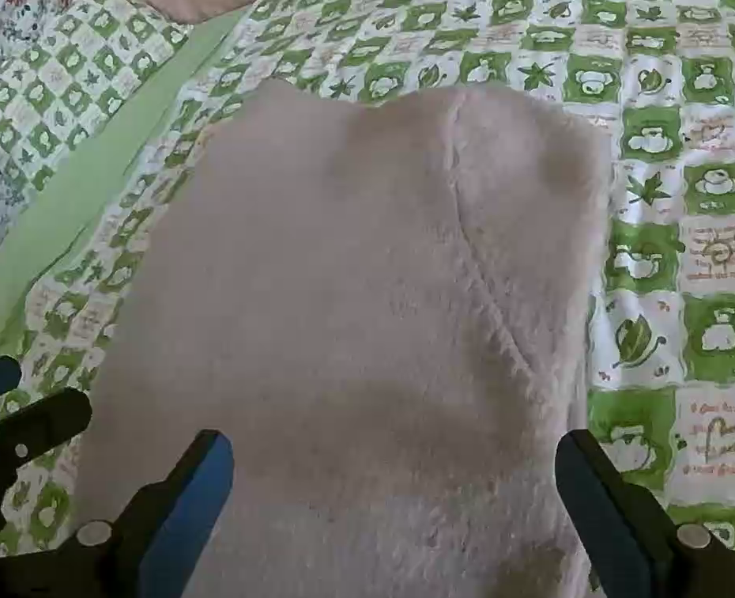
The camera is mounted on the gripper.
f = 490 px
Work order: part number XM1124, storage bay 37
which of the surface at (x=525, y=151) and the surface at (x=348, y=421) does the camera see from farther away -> surface at (x=525, y=151)
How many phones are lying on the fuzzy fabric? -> There are no phones on it.
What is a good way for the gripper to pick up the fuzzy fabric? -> Gently pinch a fold or edge, then lift slowly.
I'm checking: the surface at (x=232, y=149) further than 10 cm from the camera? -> yep
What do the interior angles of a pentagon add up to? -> The interior angles of a pentagon add up to 540 degrees.
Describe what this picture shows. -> A soft, fuzzy beige-brown piece of fabric lies on a sheet with a green and white checked print. A plain green strip runs along the upper left, next to more of the checked print. Dark gripper fingers with blue surfaces reach in from the bottom.
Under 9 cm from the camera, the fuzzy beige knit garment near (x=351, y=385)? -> nope
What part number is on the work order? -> XM1124
